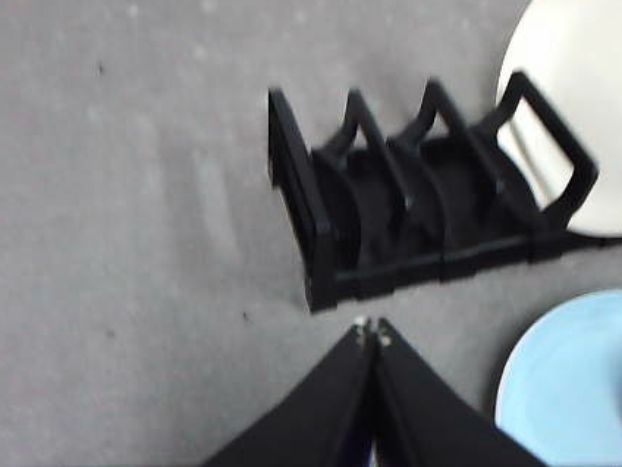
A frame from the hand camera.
The surface at [181, 88] appears at a camera distance of 20.6 inches.
Looking at the surface at [433, 372] and the surface at [34, 27], the one further back is the surface at [34, 27].
In this image, the depth of the surface at [492, 198] is roughly 14.4 inches.
The surface at [100, 253] is at a depth of 16.5 inches.
Seen from the camera, the surface at [207, 347] lies at a depth of 14.9 inches.
The camera is separated from the surface at [577, 428] by 13.7 inches.
